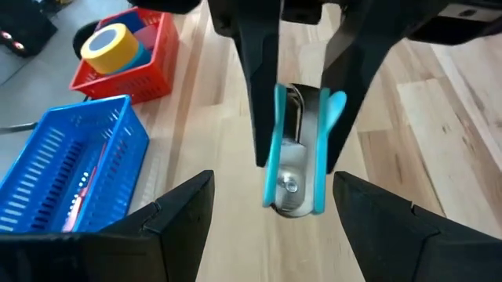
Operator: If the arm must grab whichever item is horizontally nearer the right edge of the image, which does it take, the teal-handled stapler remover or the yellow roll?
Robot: the teal-handled stapler remover
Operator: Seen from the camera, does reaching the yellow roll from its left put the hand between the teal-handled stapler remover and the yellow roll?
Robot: no
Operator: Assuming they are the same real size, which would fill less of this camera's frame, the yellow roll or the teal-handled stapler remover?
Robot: the yellow roll
